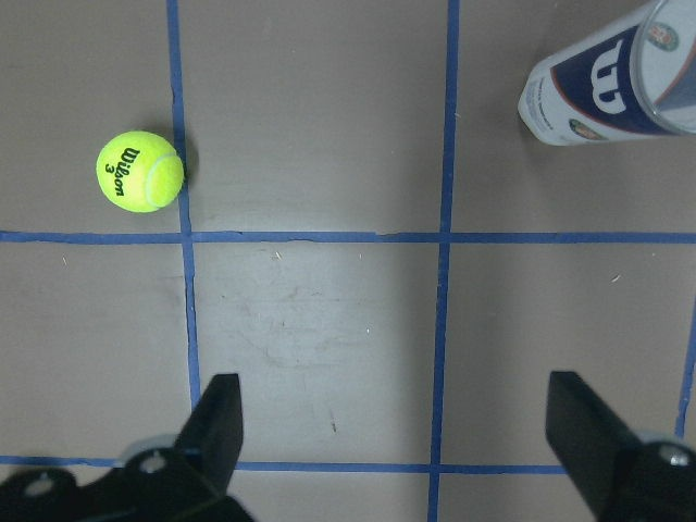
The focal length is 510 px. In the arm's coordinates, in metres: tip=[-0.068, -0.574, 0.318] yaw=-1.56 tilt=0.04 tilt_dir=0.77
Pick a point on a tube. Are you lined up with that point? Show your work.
Tube: at (609, 92)
Going straight down, the gripper lands at: (387, 242)
Offset right in the picture ~ 0.125 m
Offset up in the picture ~ 0.108 m
Picture right, in the arm's axes = (cos(yaw), sin(yaw)) = (cos(-1.56), sin(-1.56)) = (0.011, -1.000)
Picture up, in the arm's axes = (-sin(yaw), cos(yaw)) = (1.000, 0.011)
Move = offset right * picture right + offset up * picture up = 0.125 * (0.011, -1.000) + 0.108 * (1.000, 0.011) = (0.109, -0.124) m
Goal = tip + move = (-0.068, -0.574) + (0.109, -0.124) = (0.041, -0.698) m
Length of the move = sqrt(0.109**2 + (-0.124)**2) = 0.165 m
Lined up (within 0.02 m)? 0.165 >= 0.02, so no
